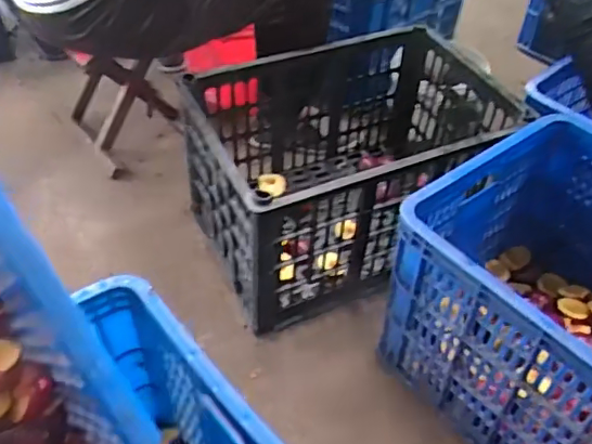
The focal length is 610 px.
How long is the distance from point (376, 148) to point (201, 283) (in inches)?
18.68

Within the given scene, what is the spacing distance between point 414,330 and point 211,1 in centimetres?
64.3

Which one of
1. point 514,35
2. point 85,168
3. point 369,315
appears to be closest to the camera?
point 369,315

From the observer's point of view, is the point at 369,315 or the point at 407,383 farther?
the point at 369,315

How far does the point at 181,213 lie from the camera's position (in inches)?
46.06

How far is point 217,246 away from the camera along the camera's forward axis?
3.527 feet

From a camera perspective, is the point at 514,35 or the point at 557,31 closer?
the point at 557,31

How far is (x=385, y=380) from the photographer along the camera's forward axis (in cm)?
95.1

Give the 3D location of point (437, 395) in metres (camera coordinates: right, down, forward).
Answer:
(0.206, 0.254, 0.892)

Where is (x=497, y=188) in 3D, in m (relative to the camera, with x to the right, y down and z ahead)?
(0.307, -0.050, 0.933)

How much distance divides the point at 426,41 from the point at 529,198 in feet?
1.104

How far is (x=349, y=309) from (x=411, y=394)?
7.06 inches

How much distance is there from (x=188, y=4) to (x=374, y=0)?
418 mm

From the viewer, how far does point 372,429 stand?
2.949ft

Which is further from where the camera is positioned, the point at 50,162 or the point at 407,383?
the point at 50,162

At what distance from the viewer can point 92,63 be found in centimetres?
108.1

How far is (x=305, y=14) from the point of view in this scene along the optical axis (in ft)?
4.124

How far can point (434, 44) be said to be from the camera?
1.107 metres

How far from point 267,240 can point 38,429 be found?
1.427 feet

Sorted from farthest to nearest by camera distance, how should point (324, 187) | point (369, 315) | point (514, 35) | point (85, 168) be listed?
point (514, 35)
point (85, 168)
point (369, 315)
point (324, 187)

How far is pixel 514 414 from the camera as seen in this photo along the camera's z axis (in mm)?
776

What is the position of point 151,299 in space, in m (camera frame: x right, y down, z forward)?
(-0.156, 0.083, 0.658)

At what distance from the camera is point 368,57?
1171mm
